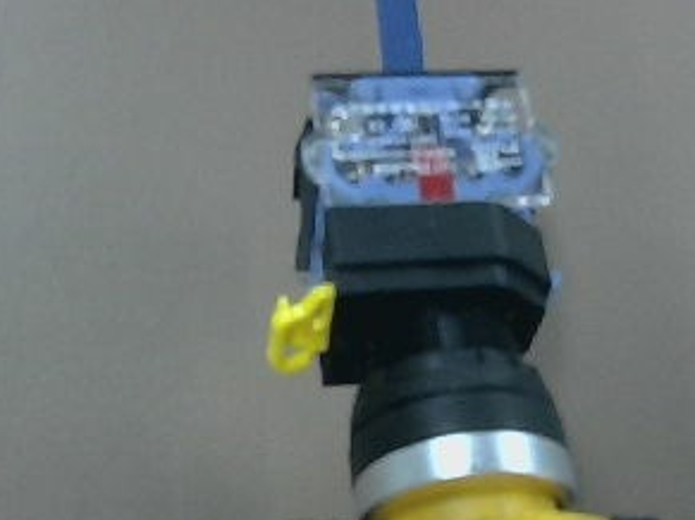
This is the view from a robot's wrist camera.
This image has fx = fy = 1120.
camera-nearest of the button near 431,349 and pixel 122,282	the button near 431,349
